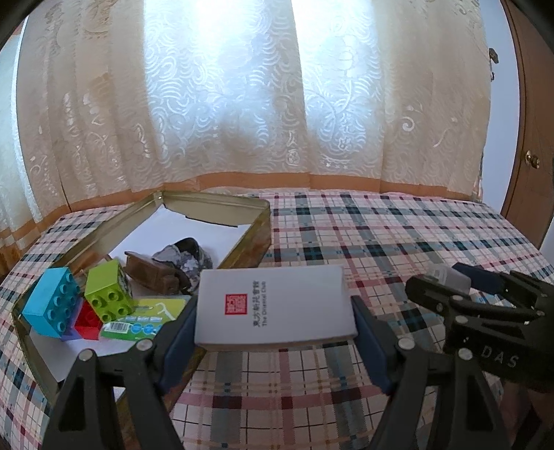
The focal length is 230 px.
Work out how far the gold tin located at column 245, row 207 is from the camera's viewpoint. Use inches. 11.0 in
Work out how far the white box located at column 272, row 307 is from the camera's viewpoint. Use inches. 3.9 in
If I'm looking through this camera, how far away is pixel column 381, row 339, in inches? 2.8 in
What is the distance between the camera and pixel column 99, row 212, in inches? 14.9 in
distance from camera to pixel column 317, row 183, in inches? 16.8 in
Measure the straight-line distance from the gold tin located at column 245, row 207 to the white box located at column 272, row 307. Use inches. 7.6 in
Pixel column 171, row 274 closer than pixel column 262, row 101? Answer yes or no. yes
